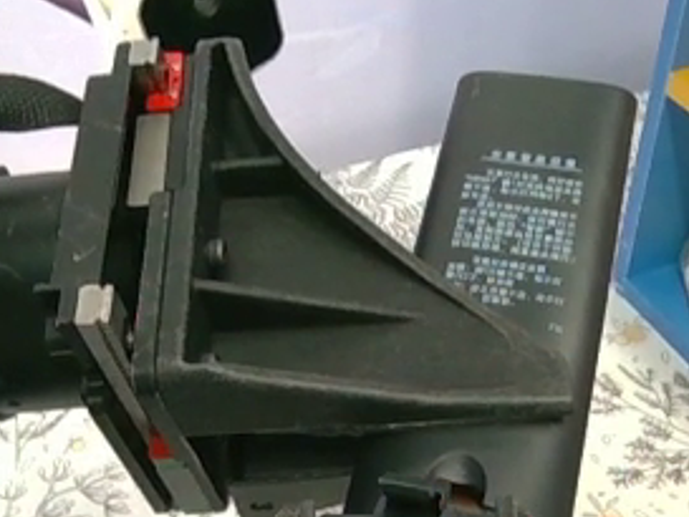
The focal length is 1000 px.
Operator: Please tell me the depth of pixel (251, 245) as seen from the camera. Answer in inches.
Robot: Roughly 8.8in from the viewpoint.
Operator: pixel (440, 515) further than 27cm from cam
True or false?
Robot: false
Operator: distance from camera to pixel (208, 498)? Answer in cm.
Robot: About 22.2cm.
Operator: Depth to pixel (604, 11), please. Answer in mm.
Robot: Close to 768mm.
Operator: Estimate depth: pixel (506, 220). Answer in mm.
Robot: 229mm or so.
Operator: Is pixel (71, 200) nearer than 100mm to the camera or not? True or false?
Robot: false
